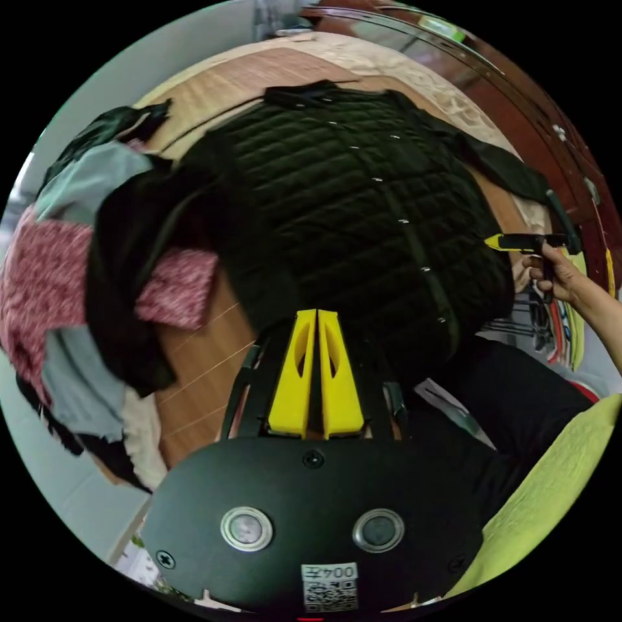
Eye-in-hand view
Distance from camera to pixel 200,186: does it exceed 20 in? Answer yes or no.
No
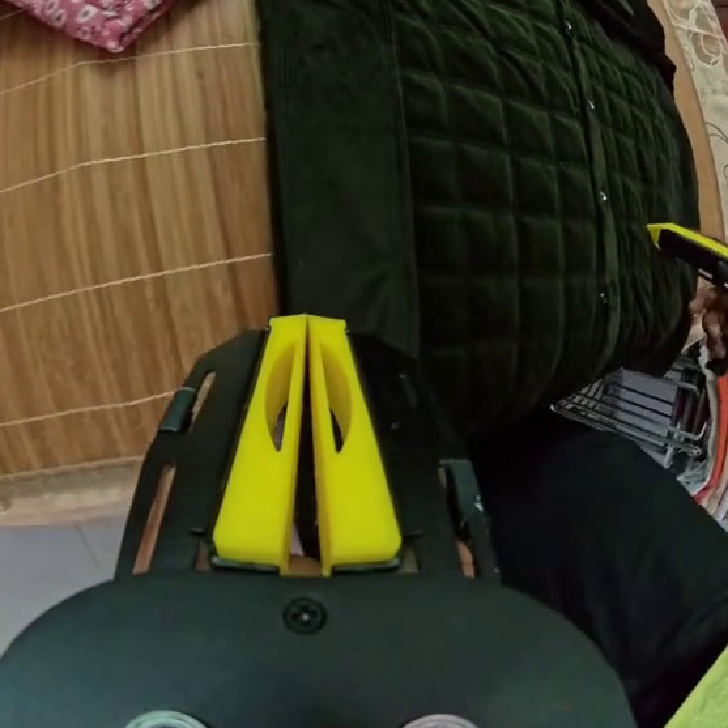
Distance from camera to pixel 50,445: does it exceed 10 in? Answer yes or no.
No
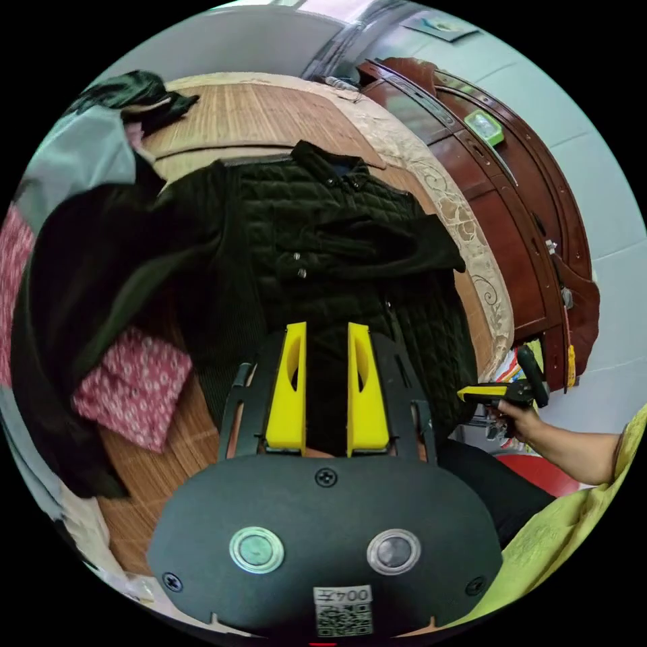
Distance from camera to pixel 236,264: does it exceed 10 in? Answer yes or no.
No
